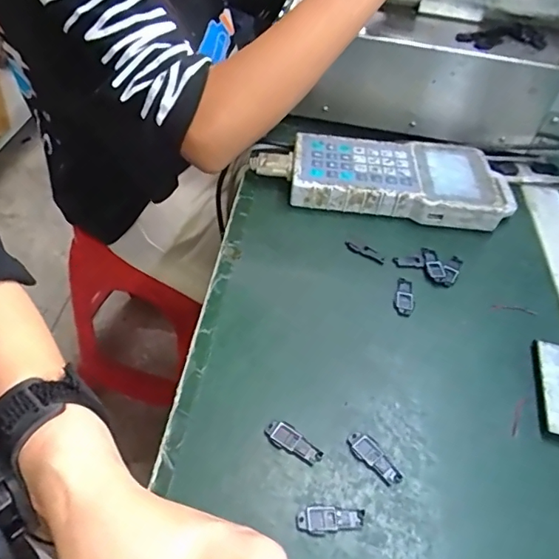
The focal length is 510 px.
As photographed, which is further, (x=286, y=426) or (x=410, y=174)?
(x=410, y=174)

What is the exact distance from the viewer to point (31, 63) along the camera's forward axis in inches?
24.91

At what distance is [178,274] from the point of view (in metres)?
0.75

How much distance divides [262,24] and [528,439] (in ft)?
2.60

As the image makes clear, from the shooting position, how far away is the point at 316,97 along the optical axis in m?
0.65

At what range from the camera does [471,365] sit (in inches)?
15.15

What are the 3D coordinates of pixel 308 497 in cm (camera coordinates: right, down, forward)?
(1.8, 13.2, 30.7)

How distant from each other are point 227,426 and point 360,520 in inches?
3.95

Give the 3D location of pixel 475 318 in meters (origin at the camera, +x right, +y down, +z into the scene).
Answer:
(0.162, 0.032, 0.419)

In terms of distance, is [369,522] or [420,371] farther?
[420,371]

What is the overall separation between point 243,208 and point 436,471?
0.28 meters

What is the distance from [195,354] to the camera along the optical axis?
37.2cm

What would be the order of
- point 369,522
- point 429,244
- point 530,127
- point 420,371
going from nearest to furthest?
point 369,522, point 420,371, point 429,244, point 530,127

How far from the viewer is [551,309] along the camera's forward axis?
43.5cm

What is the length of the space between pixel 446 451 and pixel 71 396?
238 mm

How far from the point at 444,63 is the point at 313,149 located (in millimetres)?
152

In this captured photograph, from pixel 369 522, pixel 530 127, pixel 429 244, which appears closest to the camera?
pixel 369 522

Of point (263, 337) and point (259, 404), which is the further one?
point (263, 337)

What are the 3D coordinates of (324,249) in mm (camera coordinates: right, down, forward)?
(41, -27, 462)

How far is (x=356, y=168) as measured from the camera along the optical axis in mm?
500

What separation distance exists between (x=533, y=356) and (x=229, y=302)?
0.785 feet

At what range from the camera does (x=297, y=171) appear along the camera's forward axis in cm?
48.6

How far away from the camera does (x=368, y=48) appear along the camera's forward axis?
0.56 m
